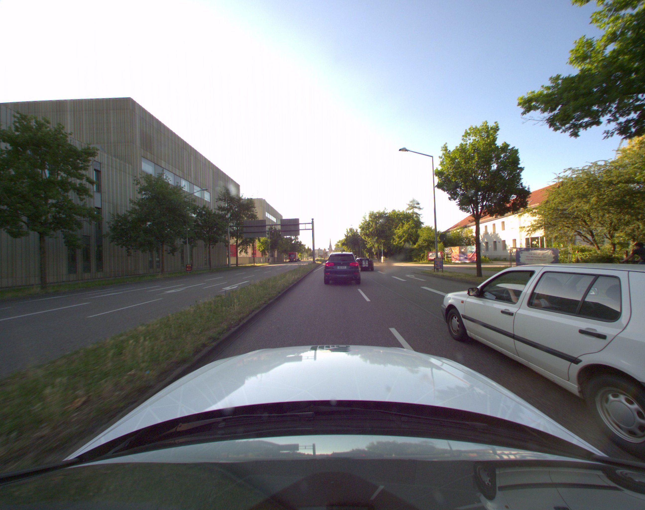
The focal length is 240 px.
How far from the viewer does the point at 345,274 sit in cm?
1193

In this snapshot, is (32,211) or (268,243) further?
(268,243)

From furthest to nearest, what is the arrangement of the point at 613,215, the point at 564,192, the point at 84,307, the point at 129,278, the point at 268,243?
the point at 268,243
the point at 129,278
the point at 564,192
the point at 613,215
the point at 84,307

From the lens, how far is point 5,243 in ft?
58.9

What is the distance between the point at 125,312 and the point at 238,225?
3982 centimetres

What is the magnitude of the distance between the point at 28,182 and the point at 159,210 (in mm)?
9883

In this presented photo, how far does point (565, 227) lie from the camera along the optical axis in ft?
52.5

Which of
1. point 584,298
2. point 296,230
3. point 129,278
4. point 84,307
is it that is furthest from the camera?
point 296,230

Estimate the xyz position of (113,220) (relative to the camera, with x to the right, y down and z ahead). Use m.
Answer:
(-23.97, -3.65, 27.13)

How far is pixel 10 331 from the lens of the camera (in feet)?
18.3

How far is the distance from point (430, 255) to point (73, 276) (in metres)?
46.3

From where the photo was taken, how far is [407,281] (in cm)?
1407

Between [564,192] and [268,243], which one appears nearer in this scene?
[564,192]

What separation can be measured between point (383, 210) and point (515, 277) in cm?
4102

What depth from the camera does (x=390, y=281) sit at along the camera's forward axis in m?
14.0

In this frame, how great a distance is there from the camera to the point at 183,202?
2347 centimetres

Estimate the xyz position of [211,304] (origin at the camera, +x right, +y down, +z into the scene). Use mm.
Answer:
(-3052, 1322, 6376)

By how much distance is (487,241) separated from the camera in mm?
50856

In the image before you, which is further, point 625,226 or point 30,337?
point 625,226

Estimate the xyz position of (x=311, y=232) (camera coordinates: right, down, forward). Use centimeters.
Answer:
(-257, -348, 4132)

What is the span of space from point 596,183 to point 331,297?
16.8m

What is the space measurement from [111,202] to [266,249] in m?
38.8

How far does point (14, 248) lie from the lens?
60.5ft
